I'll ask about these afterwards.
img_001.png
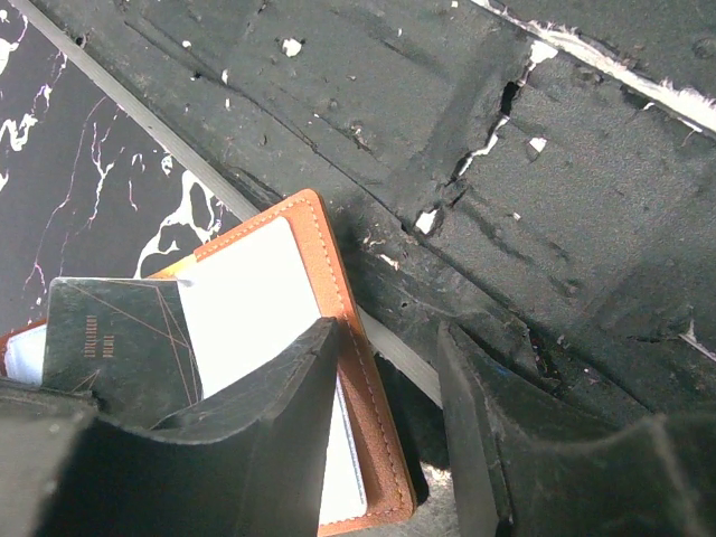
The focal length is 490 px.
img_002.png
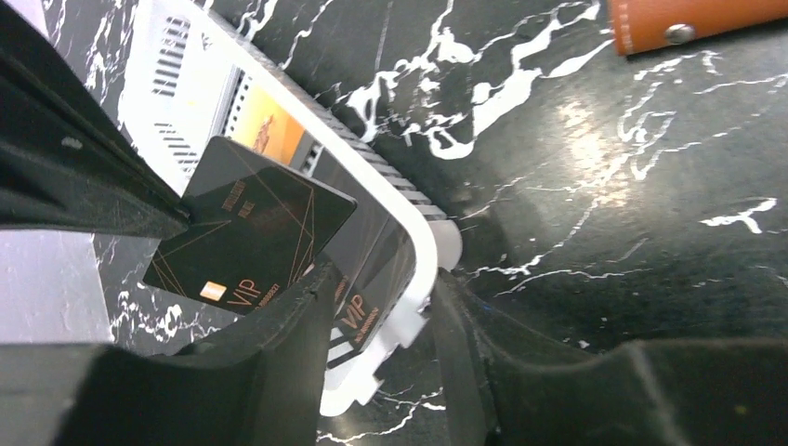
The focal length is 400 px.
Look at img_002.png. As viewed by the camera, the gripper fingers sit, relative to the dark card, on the right.
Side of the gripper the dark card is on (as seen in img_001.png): left
